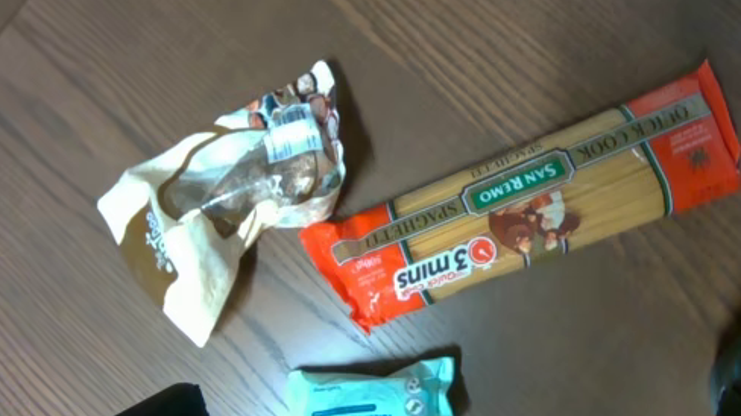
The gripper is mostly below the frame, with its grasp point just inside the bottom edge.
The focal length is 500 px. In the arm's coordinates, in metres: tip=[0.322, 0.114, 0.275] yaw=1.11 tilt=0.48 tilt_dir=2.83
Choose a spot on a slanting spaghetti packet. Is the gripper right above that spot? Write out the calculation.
Slanting spaghetti packet: at (640, 163)
Spot straight below the gripper: (447, 294)
Gap right in the image ≈ 0.131 m
Gap up in the image ≈ 0.093 m
Image right, in the arm's axes = (cos(yaw), sin(yaw)) = (cos(1.11), sin(1.11)) = (0.445, 0.896)
Image up, in the arm's axes = (-sin(yaw), cos(yaw)) = (-0.896, 0.445)
Move = gap right × image right + gap up × image up = 0.131 × (0.445, 0.896) + 0.093 × (-0.896, 0.445) = (-0.025, 0.159) m
New position = tip + move = (0.322, 0.114) + (-0.025, 0.159) = (0.297, 0.273) m
Length of the move = √((-0.025)² + 0.159²) = 0.161 m
Lined up (within 0.02 m)? 0.161 ≥ 0.02, so no
